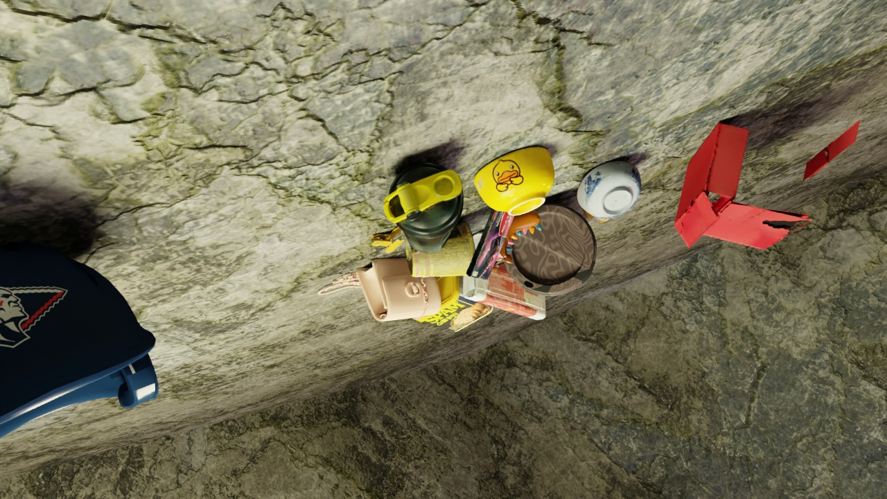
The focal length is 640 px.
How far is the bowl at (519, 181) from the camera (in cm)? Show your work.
Edges: (473, 181), (554, 181)
Real size parallel to the image plane: about 11.7 cm
Apparent size = 554 - 473 = 81 px
Depth = focal length * real size / apparent size = 640 * 11.7 / 81 = 92.4 cm
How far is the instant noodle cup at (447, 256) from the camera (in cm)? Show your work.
Edges: (406, 249), (475, 249)
Real size parallel to the image plane: about 11.8 cm
Apparent size = 475 - 406 = 69 px
Depth = focal length * real size / apparent size = 640 * 11.8 / 69 = 109.4 cm
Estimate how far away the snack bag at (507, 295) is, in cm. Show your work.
Edges: (462, 278), (545, 303)
Real size parallel to the image plane: about 17.7 cm
Apparent size = sqrt((545 - 462)^2 + (303 - 278)^2) = 87 px
Depth = focal length * real size / apparent size = 640 * 17.7 / 87 = 130.2 cm
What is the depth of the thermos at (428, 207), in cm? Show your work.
Edges: (423, 163), (423, 252)
Real size parallel to the image plane: about 12.2 cm
Apparent size = 252 - 163 = 89 px
Depth = focal length * real size / apparent size = 640 * 12.2 / 89 = 87.7 cm
